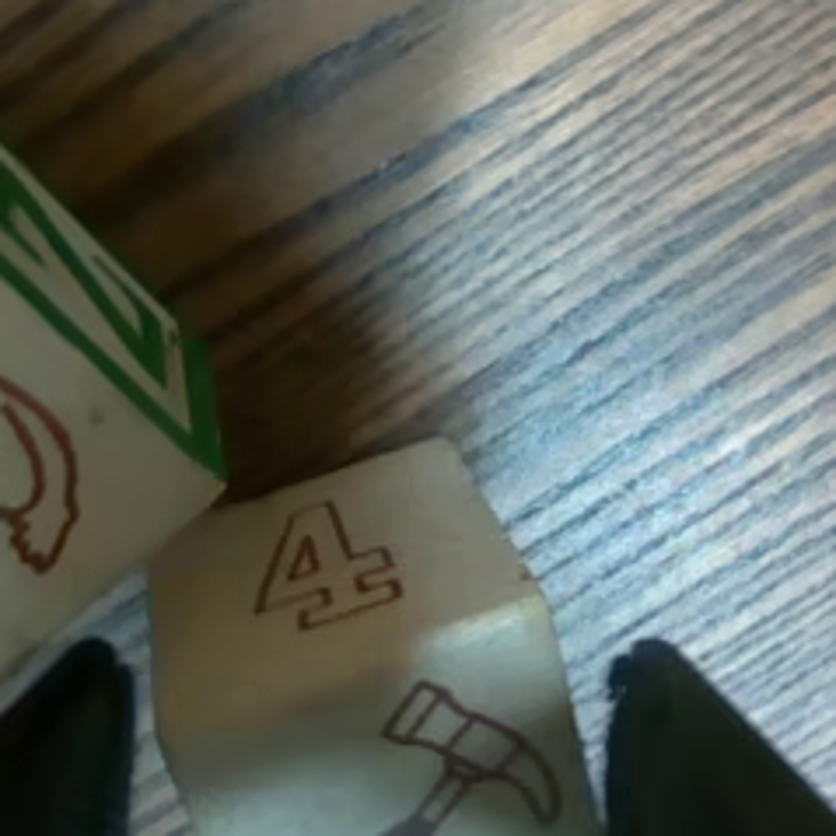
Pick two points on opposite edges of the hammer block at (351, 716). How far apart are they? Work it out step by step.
Actual size ≈ 3.0 cm
Opposite edges: (173, 778), (557, 647)
Size in pixels = √((557 − 173)² + (778 − 647)²) = 406 px
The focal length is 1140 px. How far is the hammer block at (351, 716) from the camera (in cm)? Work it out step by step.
Distance from the camera = focal length × actual size / size in pixels = 1140 × 3.0 / 406 = 8.4 cm
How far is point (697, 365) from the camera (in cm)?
11.4
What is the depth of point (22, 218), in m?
0.082
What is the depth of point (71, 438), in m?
0.071
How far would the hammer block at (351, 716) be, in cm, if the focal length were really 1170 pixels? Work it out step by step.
Distance from the camera = focal length × actual size / size in pixels = 1170 × 3.0 / 406 = 8.6 cm
